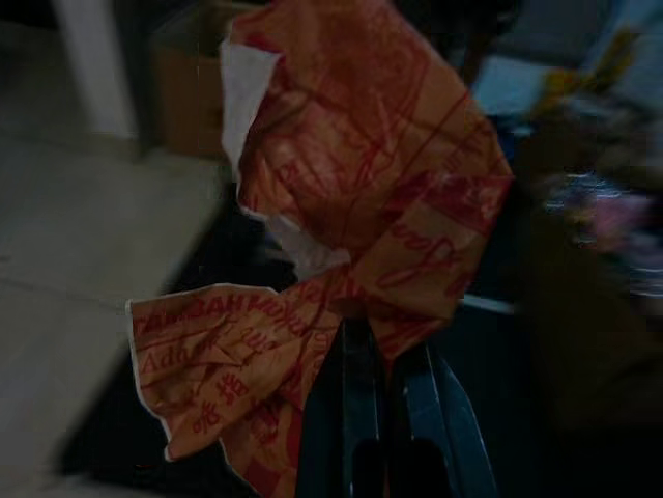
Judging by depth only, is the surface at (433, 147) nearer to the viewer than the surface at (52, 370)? Yes.
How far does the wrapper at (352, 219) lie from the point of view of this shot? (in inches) 3.5 in.
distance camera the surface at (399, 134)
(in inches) 3.4 in.
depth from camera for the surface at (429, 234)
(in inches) 3.1 in.
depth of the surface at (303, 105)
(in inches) 3.9 in.
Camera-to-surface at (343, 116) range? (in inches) 3.7 in.
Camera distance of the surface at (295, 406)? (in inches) 4.3 in.
